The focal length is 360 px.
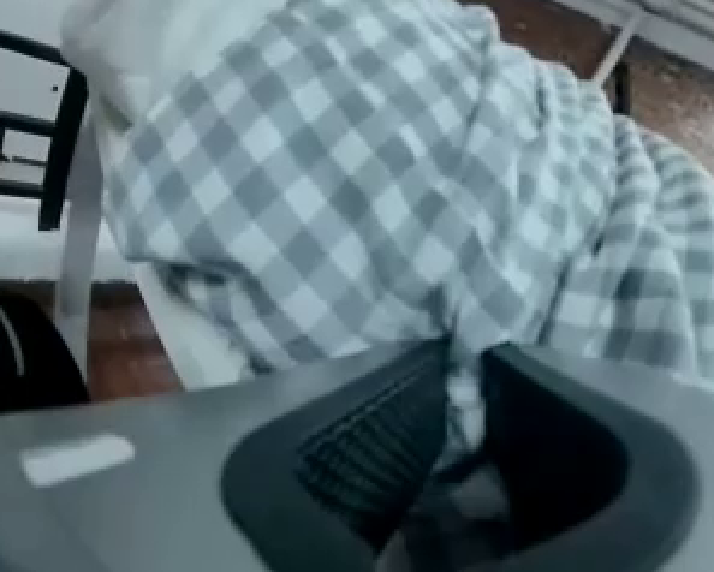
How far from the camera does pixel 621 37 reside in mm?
1878

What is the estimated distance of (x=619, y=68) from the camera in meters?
0.618

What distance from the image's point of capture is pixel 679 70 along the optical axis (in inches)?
68.30

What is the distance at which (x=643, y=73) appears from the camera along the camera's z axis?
6.337ft

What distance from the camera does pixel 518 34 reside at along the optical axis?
2.575m

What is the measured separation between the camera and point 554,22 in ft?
7.634
